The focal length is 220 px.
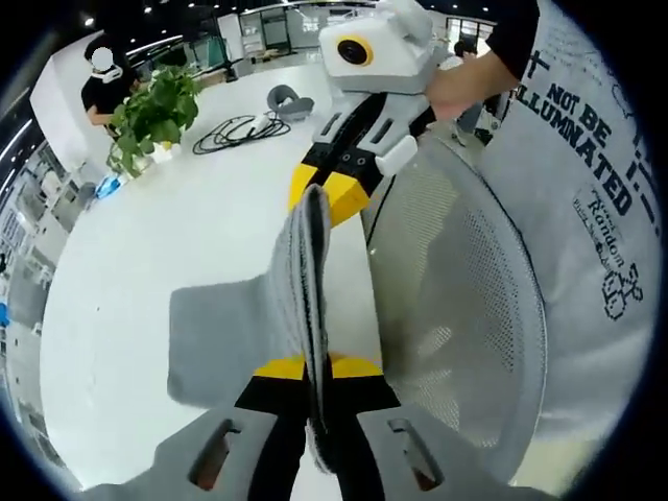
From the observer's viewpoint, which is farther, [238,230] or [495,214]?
[238,230]

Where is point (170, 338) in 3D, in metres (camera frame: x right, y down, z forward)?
(-0.234, 0.126, 0.255)

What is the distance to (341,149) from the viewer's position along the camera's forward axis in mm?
152

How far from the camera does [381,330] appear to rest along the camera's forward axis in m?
0.285

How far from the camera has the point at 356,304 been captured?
294mm

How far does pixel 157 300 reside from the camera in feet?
1.003

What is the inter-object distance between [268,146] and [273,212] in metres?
0.246

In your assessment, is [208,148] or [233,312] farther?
[208,148]

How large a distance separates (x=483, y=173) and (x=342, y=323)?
251 millimetres

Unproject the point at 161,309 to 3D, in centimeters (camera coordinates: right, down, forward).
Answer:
(-28.4, 9.4, 29.6)

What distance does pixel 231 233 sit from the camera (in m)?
0.369

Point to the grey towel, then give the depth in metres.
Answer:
[224, 334], 0.260 metres

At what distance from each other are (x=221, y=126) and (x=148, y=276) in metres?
0.580

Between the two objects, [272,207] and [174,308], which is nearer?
[174,308]

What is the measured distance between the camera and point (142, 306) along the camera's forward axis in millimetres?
299

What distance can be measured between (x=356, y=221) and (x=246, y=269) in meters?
0.194

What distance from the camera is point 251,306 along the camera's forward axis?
0.287m

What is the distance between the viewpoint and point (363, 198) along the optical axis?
0.134 metres
